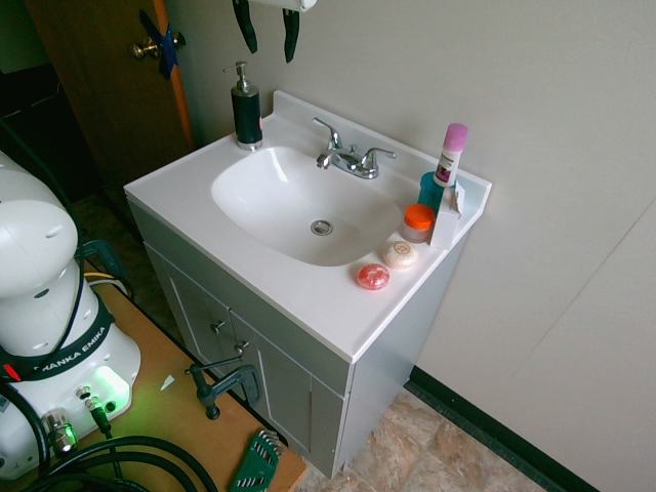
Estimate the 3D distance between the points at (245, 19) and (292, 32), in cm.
10.3
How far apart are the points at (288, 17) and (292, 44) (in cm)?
5.7
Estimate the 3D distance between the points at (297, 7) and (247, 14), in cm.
12.7
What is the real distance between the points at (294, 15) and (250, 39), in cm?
12.1
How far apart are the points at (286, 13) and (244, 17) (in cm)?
10.3
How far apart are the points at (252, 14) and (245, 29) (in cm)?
3.0
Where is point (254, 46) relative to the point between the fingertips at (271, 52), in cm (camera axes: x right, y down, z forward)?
-3.5, -1.6, 0.7
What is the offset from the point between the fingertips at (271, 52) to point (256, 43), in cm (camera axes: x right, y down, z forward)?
-3.2, -2.4, 1.0
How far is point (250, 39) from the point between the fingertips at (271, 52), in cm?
4.7
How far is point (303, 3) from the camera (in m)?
0.71
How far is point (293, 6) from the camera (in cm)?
72.9
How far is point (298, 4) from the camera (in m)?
0.72
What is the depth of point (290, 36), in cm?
78.5
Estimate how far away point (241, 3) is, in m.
0.78
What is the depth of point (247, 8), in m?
0.79
